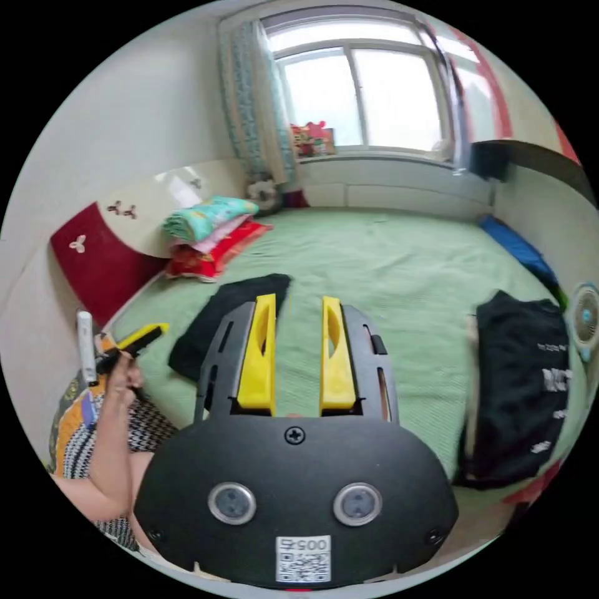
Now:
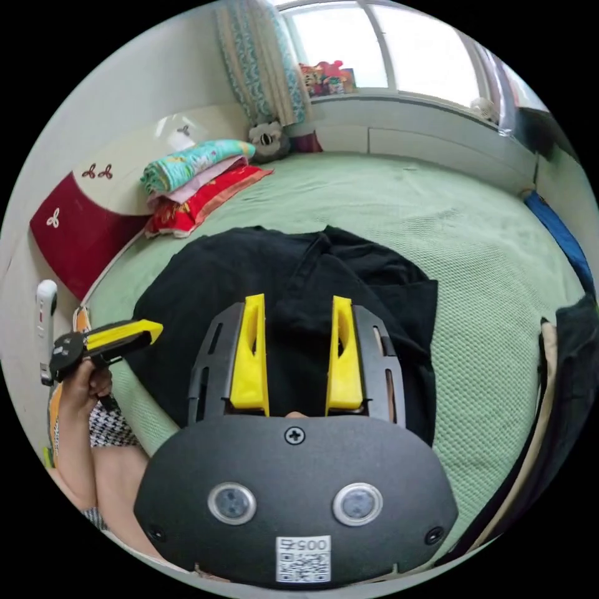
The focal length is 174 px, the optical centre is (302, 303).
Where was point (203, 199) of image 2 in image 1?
[221, 251]
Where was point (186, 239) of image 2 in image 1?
[213, 283]
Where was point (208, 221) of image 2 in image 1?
[228, 270]
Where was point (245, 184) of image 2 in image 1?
[252, 238]
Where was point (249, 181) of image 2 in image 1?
[255, 236]
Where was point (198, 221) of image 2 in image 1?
[219, 269]
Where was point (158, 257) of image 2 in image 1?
[189, 296]
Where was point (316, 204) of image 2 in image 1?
[313, 261]
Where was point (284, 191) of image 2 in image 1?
[286, 248]
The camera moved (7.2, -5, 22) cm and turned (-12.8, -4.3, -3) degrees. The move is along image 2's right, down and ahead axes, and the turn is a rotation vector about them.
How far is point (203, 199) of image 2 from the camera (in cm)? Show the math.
Same point in image 1: (221, 251)
Lens distortion: too large to triangulate
Estimated depth ≈ 63.1 cm
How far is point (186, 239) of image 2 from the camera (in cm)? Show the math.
Same point in image 1: (213, 283)
Lens distortion: too large to triangulate
Estimated depth ≈ 53.9 cm
